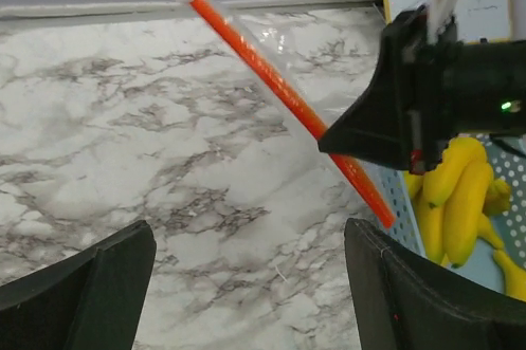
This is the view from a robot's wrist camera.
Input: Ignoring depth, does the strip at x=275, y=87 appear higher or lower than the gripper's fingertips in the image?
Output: Higher.
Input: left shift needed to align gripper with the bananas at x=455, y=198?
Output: No.
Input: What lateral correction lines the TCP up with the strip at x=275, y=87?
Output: Right 1.5 cm.
